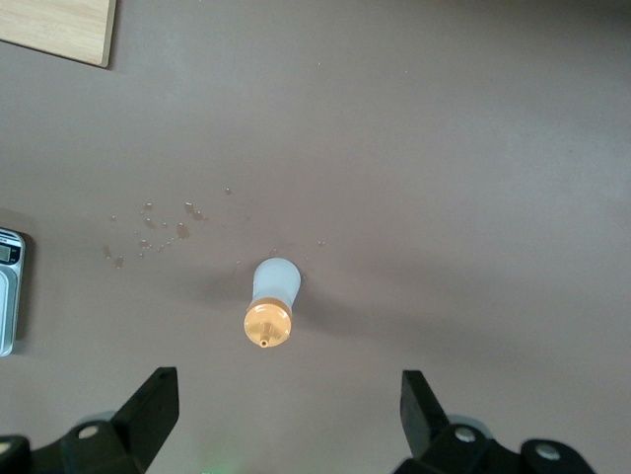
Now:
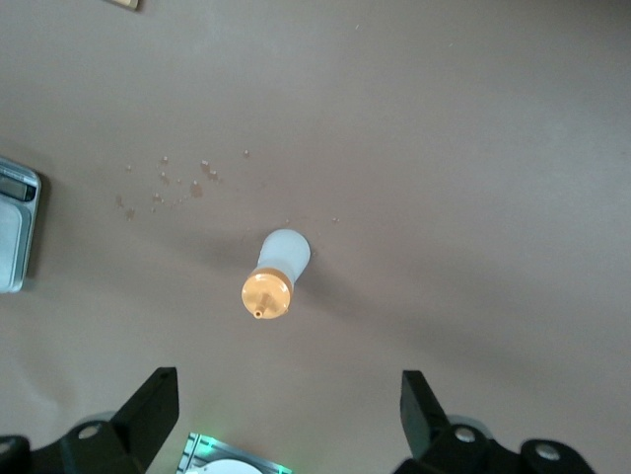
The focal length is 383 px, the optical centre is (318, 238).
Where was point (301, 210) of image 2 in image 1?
[287, 238]
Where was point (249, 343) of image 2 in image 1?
[251, 373]
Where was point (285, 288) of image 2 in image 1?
[285, 315]
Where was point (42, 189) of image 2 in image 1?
[27, 249]
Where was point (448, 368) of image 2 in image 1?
[444, 370]
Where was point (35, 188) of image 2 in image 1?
[20, 248]
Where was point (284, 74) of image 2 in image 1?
[256, 113]
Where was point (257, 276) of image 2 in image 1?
[257, 308]
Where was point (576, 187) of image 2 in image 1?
[535, 185]
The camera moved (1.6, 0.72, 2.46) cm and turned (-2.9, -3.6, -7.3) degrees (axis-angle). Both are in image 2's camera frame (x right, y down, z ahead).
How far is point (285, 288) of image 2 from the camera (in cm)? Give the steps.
In image 1: (285, 315)
Lens distortion: small
Without the rotation = (285, 315) rotated by (2.9, 3.6, 7.3) degrees = (301, 292)
Parallax in x = 301 - 285 = 16 px
Pixels from centre = 301 - 318 = -17 px
Depth = (focal length · move right - pixels from centre · move ahead) / parallax = (383 · 1.6 - (-17) · 2.46) / 16 = (612.8 - (-41.82)) / 16 = 654.62 / 16 = 40.9 cm
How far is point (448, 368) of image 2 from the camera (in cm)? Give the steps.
In image 1: (444, 370)
Lens distortion: small
Without the rotation = (444, 370) rotated by (2.9, 3.6, 7.3) degrees = (452, 368)
Parallax in x = 452 - 448 = 4 px, too small to triangulate
Depth by eye ≈ 59.2 cm
